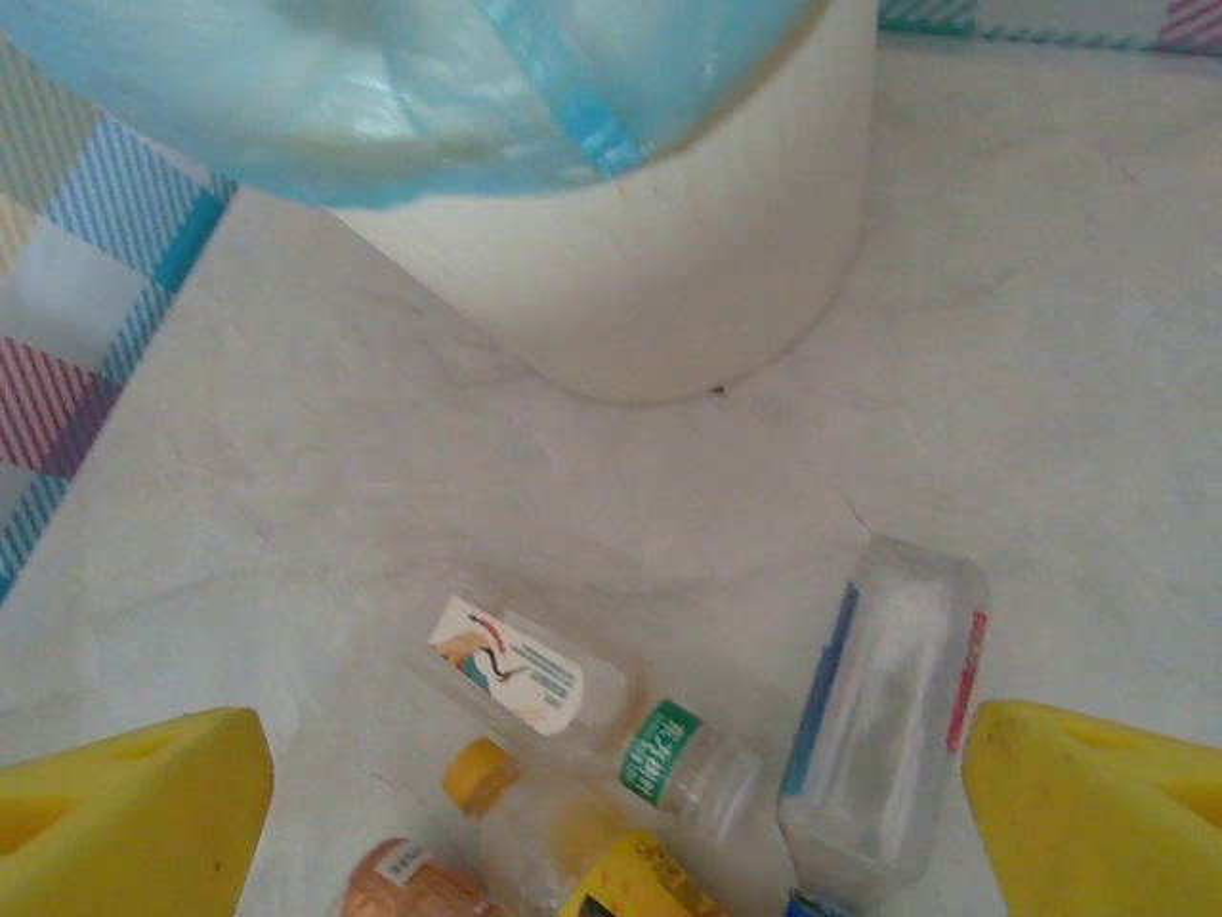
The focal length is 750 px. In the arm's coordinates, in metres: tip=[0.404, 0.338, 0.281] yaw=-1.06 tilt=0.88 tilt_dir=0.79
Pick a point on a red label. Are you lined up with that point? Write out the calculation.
Red label: at (982, 619)
Spot straight below the gripper: (793, 749)
Gap right in the picture ≈ 0.073 m
Gap up in the picture ≈ 0.045 m
Picture right, in the arm's axes = (cos(yaw), sin(yaw)) = (cos(-1.06), sin(-1.06)) = (0.489, -0.872)
Picture up, in the arm's axes = (-sin(yaw), cos(yaw)) = (0.872, 0.489)
Move = gap right · picture right + gap up · picture up = 0.073 · (0.489, -0.872) + 0.045 · (0.872, 0.489) = (0.075, -0.042) m
Goal = tip + move = (0.404, 0.338) + (0.075, -0.042) = (0.479, 0.296) m
Distance to move = √(0.075² + (-0.042)²) = 0.086 m
Lined up (within 0.02 m)? 0.086 ≥ 0.02, so no
